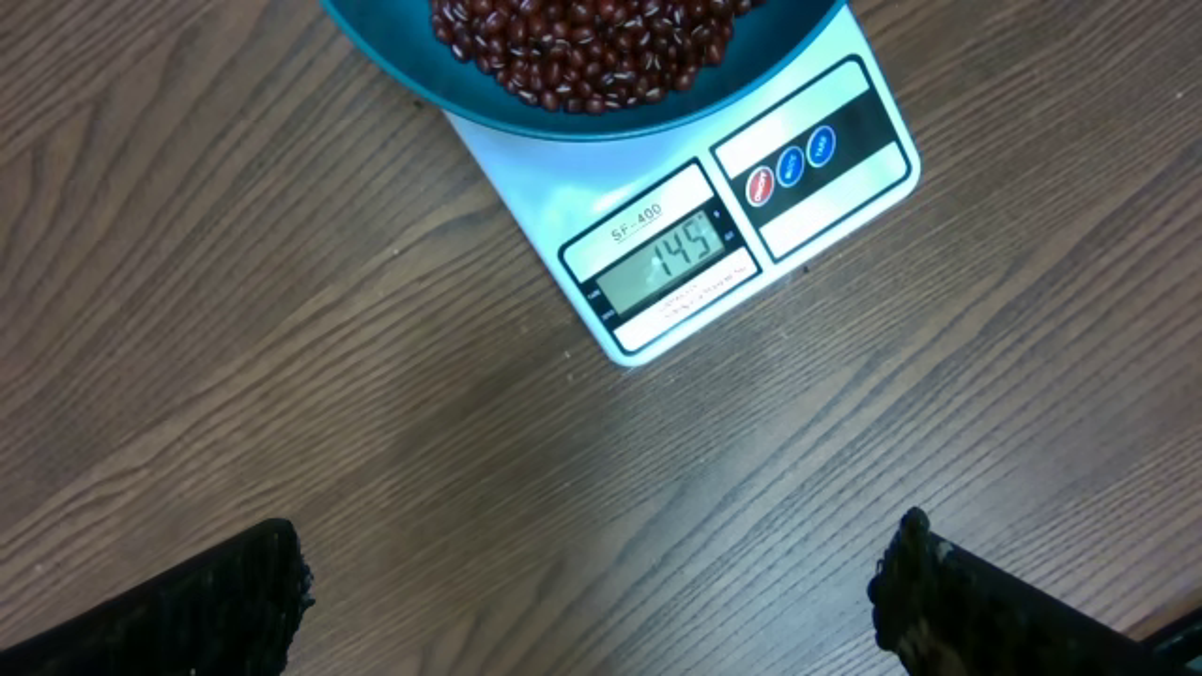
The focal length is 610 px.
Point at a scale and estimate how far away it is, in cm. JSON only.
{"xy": [673, 216], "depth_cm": 24.8}
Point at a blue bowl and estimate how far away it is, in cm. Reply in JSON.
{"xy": [372, 27], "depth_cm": 17.3}
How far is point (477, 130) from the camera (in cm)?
23.9
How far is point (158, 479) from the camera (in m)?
0.285
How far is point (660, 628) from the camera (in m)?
0.302
